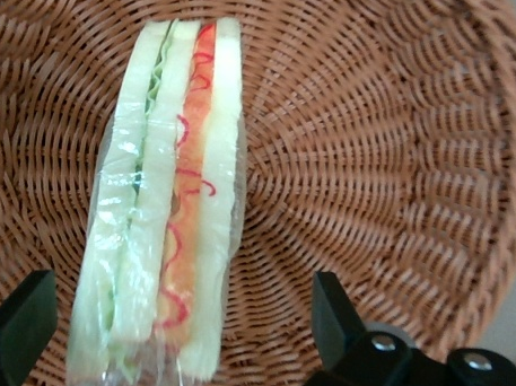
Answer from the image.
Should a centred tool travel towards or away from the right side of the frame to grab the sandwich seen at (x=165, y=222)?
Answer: away from
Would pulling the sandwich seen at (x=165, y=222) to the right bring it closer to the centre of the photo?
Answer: yes
